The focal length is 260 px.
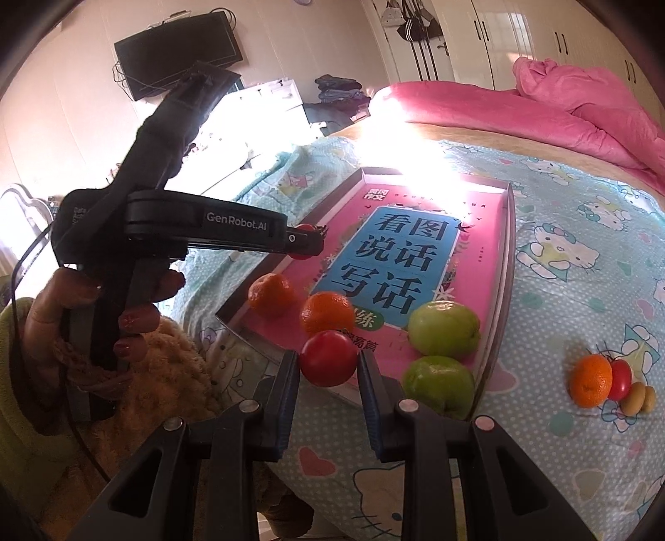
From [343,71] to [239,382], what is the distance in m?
2.732

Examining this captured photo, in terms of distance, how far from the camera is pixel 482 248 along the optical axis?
0.214 meters

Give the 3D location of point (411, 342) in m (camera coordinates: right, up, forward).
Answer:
(0.054, -0.034, 0.161)

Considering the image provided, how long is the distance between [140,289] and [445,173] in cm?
34.3

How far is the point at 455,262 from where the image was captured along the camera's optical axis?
21.3 cm

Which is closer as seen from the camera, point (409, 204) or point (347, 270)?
point (347, 270)

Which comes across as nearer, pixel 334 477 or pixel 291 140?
pixel 334 477

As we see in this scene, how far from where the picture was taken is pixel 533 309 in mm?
161

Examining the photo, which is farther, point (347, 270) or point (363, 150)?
point (363, 150)

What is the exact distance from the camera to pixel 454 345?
0.138 metres

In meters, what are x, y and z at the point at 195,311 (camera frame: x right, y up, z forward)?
(-0.160, -0.024, 0.274)

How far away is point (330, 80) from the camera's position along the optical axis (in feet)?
5.174

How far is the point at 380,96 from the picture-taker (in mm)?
686

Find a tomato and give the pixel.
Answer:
(620, 378)

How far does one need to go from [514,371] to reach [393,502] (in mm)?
120

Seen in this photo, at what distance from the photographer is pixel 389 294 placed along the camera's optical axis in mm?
213

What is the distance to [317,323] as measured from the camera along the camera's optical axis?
176mm

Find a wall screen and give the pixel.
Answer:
[179,50]

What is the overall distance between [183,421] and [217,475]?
0.092 feet
